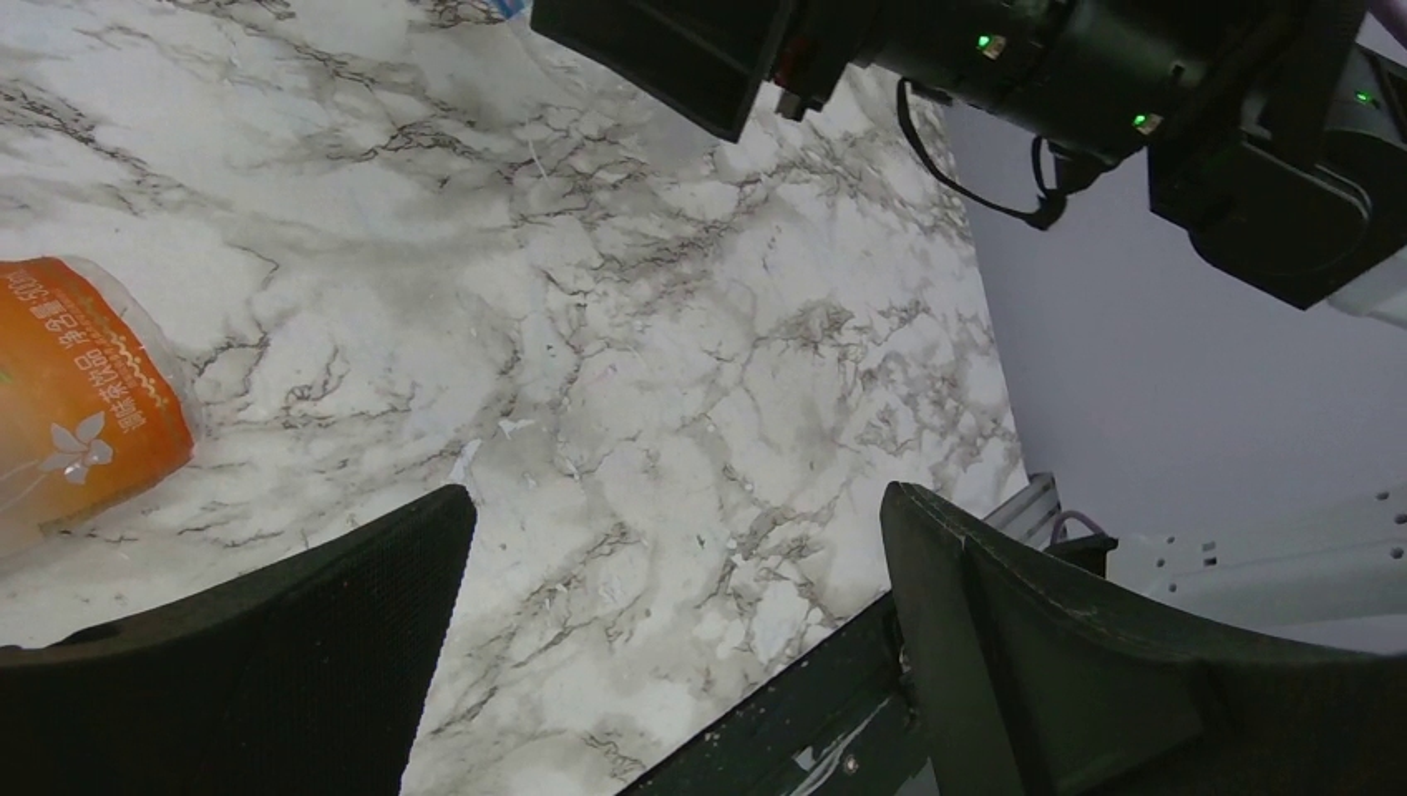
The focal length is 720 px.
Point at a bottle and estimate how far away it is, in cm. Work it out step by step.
Position in the image: (100, 413)
Edge pixels: (100, 269), (100, 509)
Span in pixels = 509 - 269 = 240 px
Physical span ≈ 6.0 cm
Distance = focal length · physical span / span in pixels = 720 · 6.0 / 240 = 18.0 cm
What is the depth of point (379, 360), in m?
0.281
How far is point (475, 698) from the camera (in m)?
0.288
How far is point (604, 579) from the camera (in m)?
0.345
